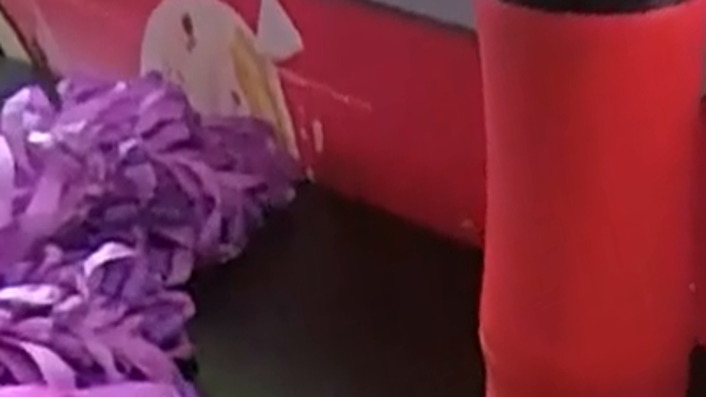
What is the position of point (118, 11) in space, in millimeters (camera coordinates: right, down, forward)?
(-146, -117, 853)

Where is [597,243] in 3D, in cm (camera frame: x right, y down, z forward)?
(7.7, 1.4, 41.4)

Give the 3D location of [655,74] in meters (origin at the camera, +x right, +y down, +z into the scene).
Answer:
(0.092, -0.038, 0.396)

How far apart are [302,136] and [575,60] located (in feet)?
1.070

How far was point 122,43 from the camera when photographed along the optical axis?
2.974 ft

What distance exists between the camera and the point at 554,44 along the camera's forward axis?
1.249 ft

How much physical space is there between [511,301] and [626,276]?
0.038 meters

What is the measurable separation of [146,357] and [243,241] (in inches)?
4.63

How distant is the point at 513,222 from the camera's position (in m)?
0.418

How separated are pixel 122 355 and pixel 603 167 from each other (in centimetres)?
21.2

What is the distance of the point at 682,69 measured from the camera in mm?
403

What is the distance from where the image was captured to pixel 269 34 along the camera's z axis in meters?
0.670

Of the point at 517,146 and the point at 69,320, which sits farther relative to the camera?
the point at 69,320

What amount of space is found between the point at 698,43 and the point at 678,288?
8.2 cm

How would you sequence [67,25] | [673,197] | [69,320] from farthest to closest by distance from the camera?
1. [67,25]
2. [69,320]
3. [673,197]

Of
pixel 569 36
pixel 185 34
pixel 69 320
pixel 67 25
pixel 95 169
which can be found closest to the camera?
pixel 569 36

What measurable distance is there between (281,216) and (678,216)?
0.246 m

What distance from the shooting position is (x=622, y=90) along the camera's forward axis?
0.391 m

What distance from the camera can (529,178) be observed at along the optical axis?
0.407 m

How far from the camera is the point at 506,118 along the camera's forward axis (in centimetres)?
40.0

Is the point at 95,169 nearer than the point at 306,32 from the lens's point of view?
Yes

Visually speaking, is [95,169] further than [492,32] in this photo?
Yes

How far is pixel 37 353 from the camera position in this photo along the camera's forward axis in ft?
1.625
